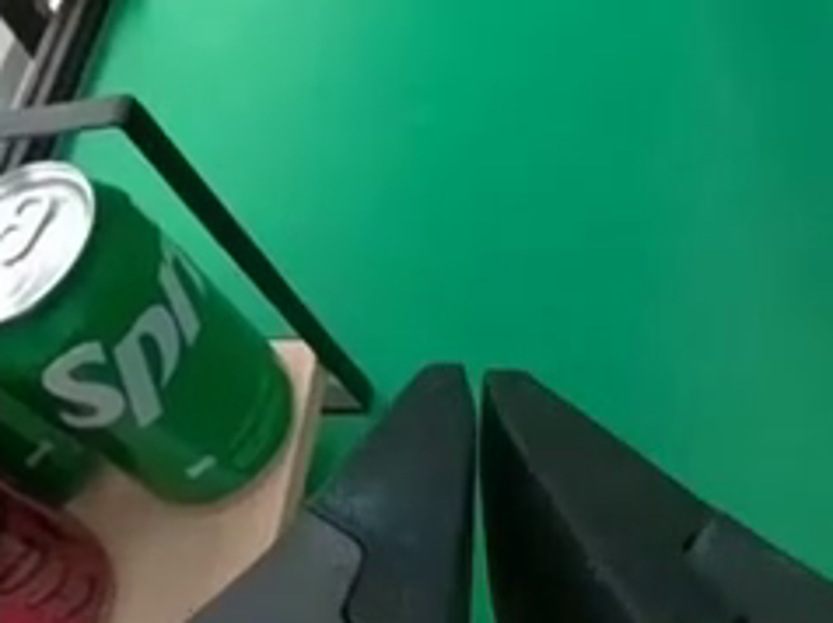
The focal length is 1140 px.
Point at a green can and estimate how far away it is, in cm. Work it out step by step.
Location: (99, 327)
Edge pixels: (45, 407), (189, 264)
Apparent size = sqrt((189 - 45)**2 + (407 - 264)**2) = 203 px
True size ~ 5.6 cm
Depth = focal length * true size / apparent size = 1140 * 5.6 / 203 = 31.4 cm
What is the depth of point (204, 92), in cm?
58.5
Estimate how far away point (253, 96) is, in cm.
56.8
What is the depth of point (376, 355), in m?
0.452
